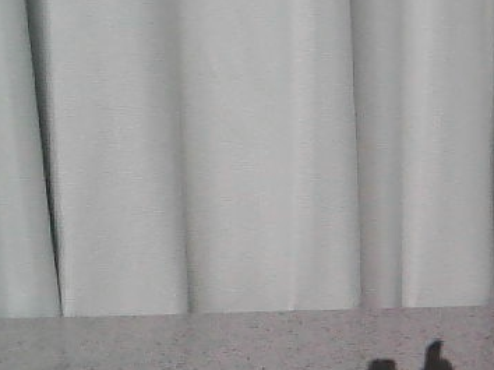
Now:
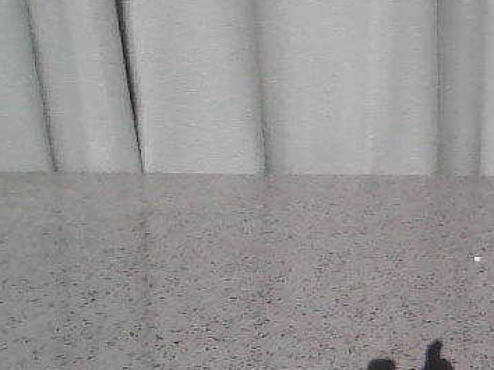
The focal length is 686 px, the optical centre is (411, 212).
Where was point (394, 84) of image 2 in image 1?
[316, 225]
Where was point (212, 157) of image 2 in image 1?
[134, 299]
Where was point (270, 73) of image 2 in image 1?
[195, 215]
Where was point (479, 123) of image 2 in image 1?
[399, 258]
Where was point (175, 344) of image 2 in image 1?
out of view
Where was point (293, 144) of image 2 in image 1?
[218, 282]
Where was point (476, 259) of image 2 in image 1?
out of view
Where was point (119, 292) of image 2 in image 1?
out of view
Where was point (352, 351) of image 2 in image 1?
out of view
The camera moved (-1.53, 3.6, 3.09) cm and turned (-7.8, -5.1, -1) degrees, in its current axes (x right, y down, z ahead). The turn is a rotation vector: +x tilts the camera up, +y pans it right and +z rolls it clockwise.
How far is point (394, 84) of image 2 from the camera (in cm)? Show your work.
Match in image 1: (316, 225)
Lens distortion: small
Corrected for the turn = (316, 225) rotated by (7.8, 5.1, 1) degrees = (378, 130)
Parallax in y = 130 − 84 = 46 px
Pixels from centre = 130 − 212 = -82 px
Depth = (focal length × move down − pixels from centre × move ahead) ÷ parallax = (686 × 3.6 − (-82) × 3.09) ÷ 46 = (2469.6 − (-253.38)) ÷ 46 = 2722.98 ÷ 46 = 59.2 cm
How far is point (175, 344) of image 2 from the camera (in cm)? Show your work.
Match in image 1: out of view, so can't triangulate
Estimated depth ≈ 33.8 cm
